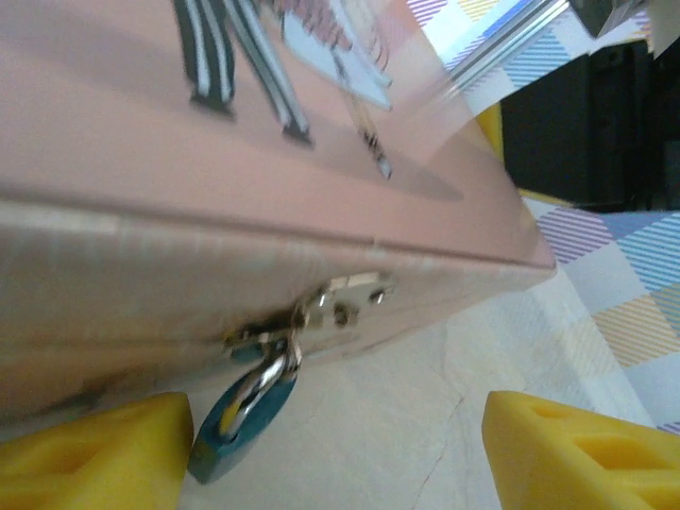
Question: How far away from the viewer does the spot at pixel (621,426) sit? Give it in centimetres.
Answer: Roughly 7.2 centimetres from the viewpoint.

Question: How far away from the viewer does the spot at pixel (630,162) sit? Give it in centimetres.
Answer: Roughly 16.3 centimetres from the viewpoint.

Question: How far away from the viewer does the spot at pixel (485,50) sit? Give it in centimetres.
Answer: Roughly 72.4 centimetres from the viewpoint.

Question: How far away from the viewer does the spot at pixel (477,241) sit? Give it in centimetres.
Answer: Roughly 10.1 centimetres from the viewpoint.

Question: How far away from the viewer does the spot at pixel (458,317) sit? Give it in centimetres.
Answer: Roughly 27.7 centimetres from the viewpoint.

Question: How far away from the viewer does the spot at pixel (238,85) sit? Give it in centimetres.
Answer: Roughly 6.0 centimetres from the viewpoint.

